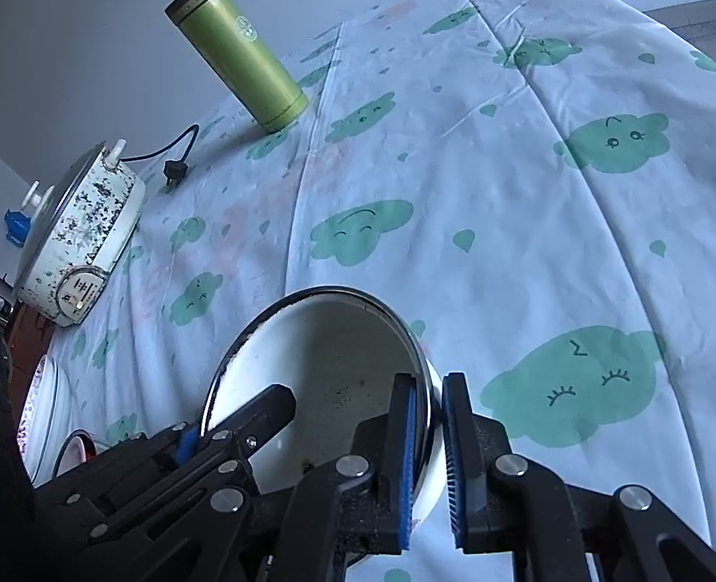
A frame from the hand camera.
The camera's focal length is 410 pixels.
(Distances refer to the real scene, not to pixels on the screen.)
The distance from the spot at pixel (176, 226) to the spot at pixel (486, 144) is 0.35m.
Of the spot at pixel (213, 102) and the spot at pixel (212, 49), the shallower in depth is the spot at pixel (212, 49).
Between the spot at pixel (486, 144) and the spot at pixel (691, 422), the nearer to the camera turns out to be the spot at pixel (691, 422).
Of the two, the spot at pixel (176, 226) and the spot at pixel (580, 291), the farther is the spot at pixel (176, 226).
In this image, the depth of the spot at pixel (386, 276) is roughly 0.21m.
